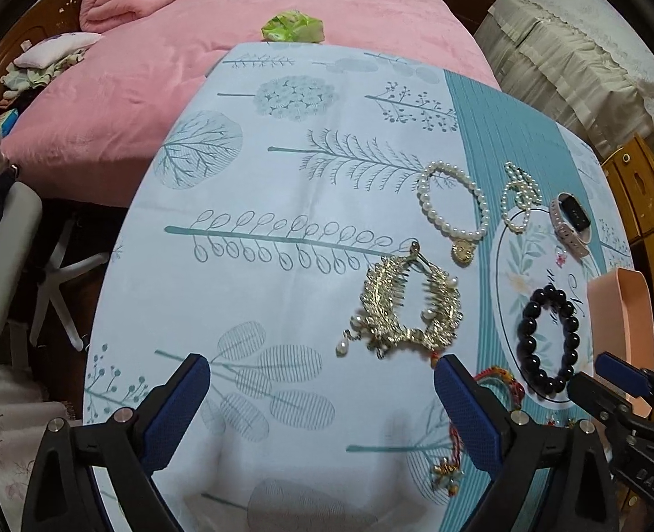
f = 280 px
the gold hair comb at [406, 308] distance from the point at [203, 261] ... 14.4 centimeters
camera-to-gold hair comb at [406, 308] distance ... 18.1 centimeters
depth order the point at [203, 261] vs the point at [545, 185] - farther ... the point at [545, 185]
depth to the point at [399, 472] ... 14.1 centimeters
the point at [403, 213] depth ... 20.7 centimeters
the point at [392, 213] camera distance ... 20.6 centimeters
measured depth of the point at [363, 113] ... 24.7 centimeters
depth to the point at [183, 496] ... 12.0 centimeters
